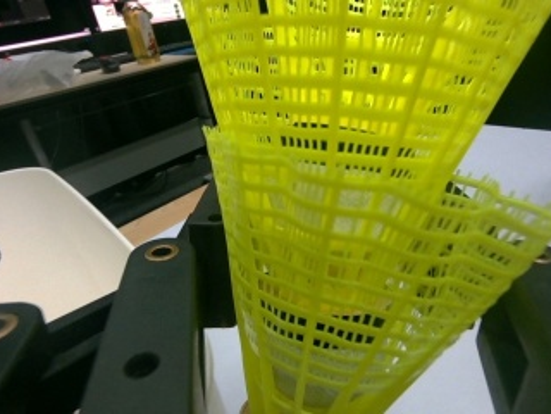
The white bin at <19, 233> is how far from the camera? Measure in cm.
26.8
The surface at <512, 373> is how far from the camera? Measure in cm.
7.0
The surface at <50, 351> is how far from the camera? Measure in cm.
6.5
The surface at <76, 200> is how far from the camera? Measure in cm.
20.2
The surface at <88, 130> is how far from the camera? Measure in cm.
168.4
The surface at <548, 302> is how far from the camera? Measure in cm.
6.2
